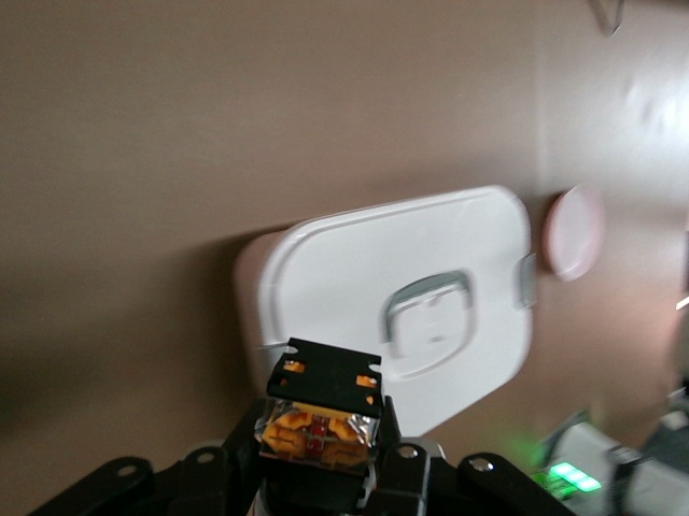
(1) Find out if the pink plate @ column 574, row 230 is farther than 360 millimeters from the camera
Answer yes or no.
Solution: Yes.
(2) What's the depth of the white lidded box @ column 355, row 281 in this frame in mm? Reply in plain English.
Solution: The image puts the white lidded box @ column 355, row 281 at a depth of 353 millimeters.
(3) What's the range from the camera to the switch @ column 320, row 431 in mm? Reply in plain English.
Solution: In this image, the depth of the switch @ column 320, row 431 is roughly 124 millimeters.
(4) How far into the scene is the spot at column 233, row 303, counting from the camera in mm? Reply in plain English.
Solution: The spot at column 233, row 303 sits 455 millimeters from the camera.
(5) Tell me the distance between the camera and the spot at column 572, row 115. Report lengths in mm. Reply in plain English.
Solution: Looking through the camera, the spot at column 572, row 115 is about 788 millimeters away.
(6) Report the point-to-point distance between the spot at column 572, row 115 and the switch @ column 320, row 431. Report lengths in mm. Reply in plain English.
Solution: The spot at column 572, row 115 and the switch @ column 320, row 431 sit about 860 millimeters from each other.
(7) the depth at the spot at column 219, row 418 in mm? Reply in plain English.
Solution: The image puts the spot at column 219, row 418 at a depth of 462 millimeters.
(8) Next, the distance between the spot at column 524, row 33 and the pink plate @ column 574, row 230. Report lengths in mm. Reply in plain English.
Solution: The actual distance between the spot at column 524, row 33 and the pink plate @ column 574, row 230 is close to 384 millimeters.
